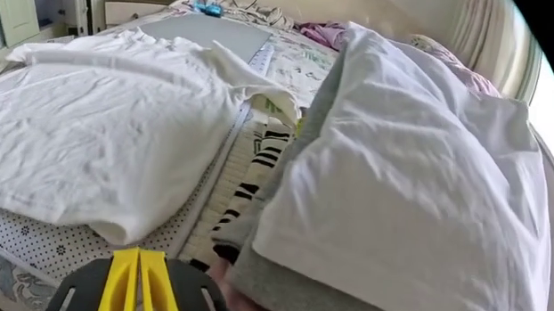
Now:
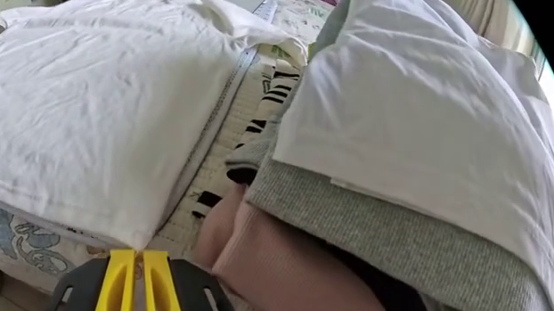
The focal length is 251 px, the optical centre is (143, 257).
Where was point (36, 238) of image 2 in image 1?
[37, 287]
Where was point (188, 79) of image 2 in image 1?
[190, 138]
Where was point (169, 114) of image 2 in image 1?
[172, 174]
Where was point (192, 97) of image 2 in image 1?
[194, 157]
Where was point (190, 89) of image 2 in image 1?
[192, 148]
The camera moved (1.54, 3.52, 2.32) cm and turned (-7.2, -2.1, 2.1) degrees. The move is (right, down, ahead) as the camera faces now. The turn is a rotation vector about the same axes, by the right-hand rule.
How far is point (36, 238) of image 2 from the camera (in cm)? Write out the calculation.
In image 1: (37, 287)
Lens distortion: too large to triangulate
Estimated depth ≈ 37.2 cm
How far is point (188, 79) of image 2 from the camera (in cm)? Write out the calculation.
In image 1: (190, 138)
Lens distortion: too large to triangulate
Estimated depth ≈ 37.6 cm
